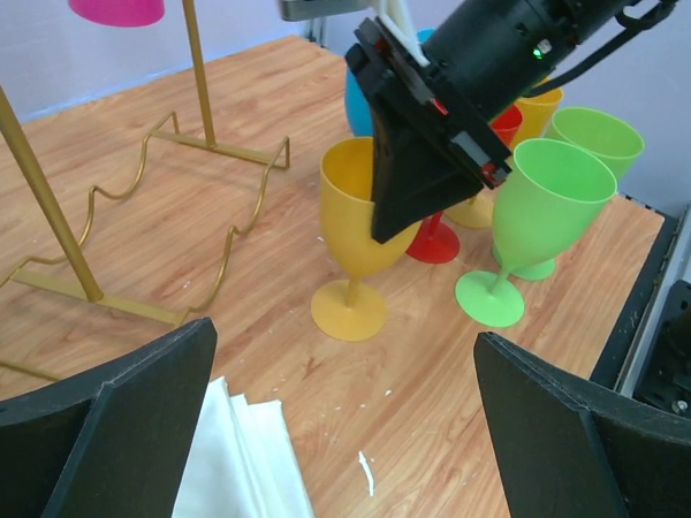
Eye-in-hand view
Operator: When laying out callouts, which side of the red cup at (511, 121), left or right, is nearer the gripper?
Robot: left
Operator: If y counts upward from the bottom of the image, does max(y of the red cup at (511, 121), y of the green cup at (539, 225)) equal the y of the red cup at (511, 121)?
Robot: yes
